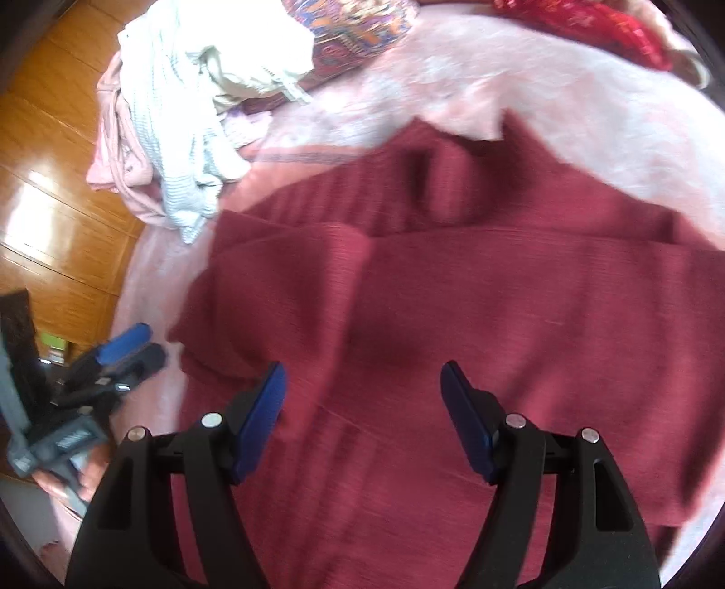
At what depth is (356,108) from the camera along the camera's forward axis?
27.1 cm

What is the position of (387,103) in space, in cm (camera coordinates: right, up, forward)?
(2.5, 21.4, 25.1)

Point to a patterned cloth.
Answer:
(354, 27)

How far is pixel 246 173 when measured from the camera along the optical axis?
344mm

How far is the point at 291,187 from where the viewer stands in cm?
25.1

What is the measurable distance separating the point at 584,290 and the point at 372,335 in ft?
0.43

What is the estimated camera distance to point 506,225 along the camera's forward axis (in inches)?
5.63

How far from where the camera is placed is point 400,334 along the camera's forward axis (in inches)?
6.46

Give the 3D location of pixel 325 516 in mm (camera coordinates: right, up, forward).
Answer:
(-27, -152, 150)

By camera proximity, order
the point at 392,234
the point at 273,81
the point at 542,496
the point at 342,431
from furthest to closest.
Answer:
the point at 273,81, the point at 392,234, the point at 342,431, the point at 542,496

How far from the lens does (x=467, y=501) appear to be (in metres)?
0.12

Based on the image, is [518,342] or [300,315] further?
[300,315]

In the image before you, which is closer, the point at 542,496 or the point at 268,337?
the point at 542,496

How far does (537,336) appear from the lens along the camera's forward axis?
0.414 ft

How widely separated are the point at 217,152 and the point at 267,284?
25.1 cm

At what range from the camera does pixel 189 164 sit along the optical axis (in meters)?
0.27

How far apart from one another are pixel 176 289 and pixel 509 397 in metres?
0.43

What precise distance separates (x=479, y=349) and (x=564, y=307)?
0.176ft
